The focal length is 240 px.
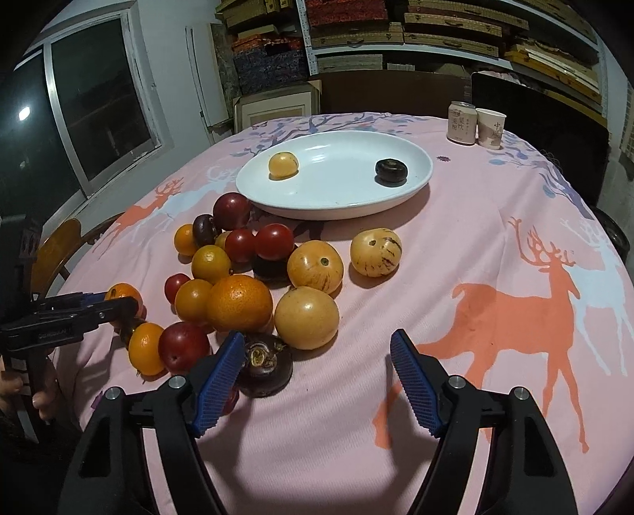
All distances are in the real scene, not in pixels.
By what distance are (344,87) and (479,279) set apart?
56.66 inches

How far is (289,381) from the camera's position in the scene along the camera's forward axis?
0.466ft

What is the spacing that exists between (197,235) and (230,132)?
1714 mm

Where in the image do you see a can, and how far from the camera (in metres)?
[461, 121], 0.368 metres

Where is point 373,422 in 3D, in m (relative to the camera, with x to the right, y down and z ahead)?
(0.031, 0.085, 0.115)

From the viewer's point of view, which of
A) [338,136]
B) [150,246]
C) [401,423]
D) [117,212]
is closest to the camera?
[401,423]

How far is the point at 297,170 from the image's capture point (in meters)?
0.339

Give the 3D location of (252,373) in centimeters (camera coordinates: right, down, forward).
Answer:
(-3.9, 6.1, 13.1)

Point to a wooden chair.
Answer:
(59, 249)

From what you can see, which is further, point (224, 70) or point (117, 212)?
point (224, 70)

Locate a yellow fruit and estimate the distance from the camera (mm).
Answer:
(282, 165), 317 mm

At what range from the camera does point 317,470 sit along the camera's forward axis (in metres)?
0.099

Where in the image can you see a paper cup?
(490, 128)

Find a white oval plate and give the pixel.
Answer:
(337, 197)

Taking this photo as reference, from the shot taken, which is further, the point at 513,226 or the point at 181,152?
the point at 181,152

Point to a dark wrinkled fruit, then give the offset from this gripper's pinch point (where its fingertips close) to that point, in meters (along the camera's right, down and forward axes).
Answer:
(263, 364), offset (-0.034, 0.019, 0.005)

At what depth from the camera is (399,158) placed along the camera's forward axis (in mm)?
322

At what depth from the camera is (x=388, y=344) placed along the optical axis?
0.482 feet

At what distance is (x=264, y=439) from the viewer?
114mm

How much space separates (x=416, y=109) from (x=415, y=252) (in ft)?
4.278

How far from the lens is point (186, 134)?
1210mm

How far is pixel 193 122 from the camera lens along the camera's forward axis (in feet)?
3.989

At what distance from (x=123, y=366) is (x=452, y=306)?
27.2cm
